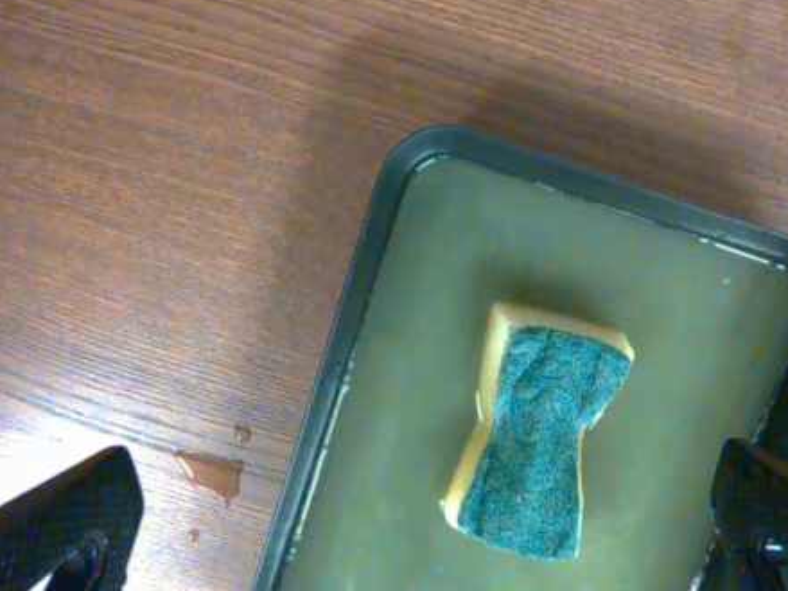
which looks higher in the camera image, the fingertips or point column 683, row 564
the fingertips
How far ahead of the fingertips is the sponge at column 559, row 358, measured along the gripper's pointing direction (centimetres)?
11.0
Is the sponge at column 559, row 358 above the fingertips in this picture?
yes
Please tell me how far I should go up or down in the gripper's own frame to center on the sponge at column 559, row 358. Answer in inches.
2.1 down
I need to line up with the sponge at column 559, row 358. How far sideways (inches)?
1.9 to the right
